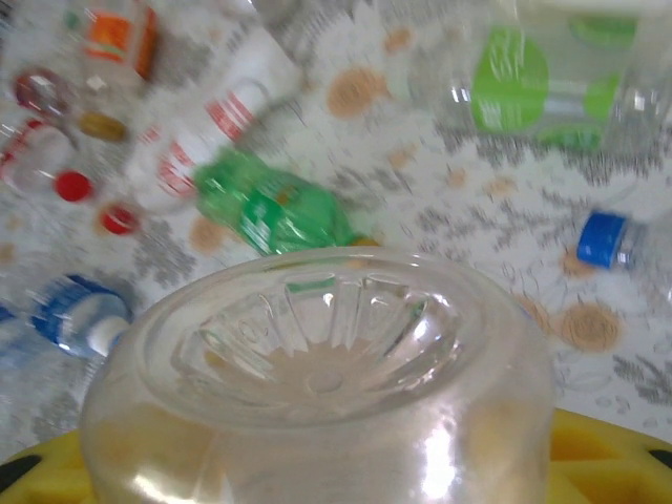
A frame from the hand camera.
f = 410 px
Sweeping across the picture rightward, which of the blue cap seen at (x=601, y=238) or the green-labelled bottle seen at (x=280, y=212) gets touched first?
the green-labelled bottle
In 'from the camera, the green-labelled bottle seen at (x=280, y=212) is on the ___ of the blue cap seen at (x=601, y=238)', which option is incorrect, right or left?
right
